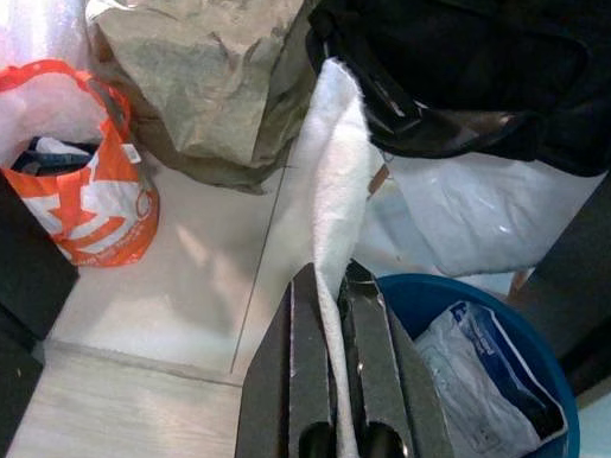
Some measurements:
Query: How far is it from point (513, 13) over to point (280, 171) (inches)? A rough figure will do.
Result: The segment joining point (513, 13) and point (280, 171) has a length of 28 in.
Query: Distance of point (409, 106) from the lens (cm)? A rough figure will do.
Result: Measured from the camera, point (409, 106) is 63 cm away.
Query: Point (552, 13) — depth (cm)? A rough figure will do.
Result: Looking through the camera, point (552, 13) is about 47 cm away.
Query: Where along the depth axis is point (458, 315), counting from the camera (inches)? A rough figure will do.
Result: Relative to the camera, point (458, 315) sits at a depth of 25 in.
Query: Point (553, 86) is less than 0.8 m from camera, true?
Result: Yes.
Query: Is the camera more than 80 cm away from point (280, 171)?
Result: Yes.
